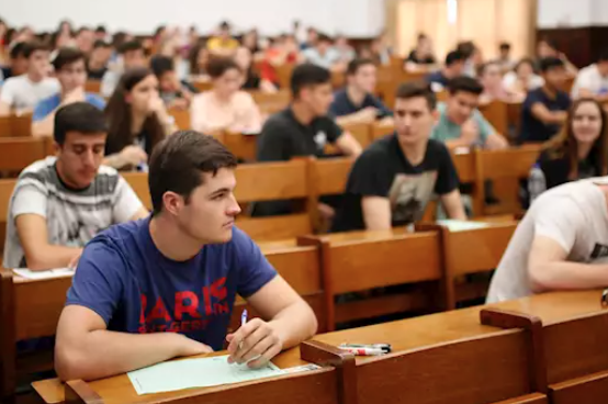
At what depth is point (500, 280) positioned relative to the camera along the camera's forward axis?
2845 mm

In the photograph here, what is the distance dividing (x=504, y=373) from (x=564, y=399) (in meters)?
0.15

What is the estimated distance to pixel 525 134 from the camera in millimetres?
7199

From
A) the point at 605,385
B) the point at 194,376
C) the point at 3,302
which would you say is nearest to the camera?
the point at 194,376

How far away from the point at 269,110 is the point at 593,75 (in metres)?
3.70

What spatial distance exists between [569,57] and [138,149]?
35.2ft

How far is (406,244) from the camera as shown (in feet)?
10.3

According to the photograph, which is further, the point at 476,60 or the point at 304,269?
the point at 476,60

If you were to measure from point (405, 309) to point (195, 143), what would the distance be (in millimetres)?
1518

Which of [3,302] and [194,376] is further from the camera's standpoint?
[3,302]

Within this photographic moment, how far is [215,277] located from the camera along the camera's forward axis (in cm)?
214

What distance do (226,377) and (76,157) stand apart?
1.37 meters

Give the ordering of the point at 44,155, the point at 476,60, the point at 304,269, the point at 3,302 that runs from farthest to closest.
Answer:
the point at 476,60
the point at 44,155
the point at 304,269
the point at 3,302

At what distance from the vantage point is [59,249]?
9.16ft

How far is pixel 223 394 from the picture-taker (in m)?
1.57

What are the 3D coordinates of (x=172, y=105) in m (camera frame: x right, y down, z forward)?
(-1.00, -0.73, 6.90)

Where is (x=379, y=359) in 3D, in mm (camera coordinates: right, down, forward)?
(145, 303, 1754)

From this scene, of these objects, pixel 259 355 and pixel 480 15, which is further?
pixel 480 15

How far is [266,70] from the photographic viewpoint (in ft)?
39.1

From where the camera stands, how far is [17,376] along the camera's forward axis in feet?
8.34

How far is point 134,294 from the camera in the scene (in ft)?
6.62

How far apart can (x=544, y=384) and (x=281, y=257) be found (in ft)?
3.59

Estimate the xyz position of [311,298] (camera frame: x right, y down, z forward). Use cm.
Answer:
(2, 31, 291)
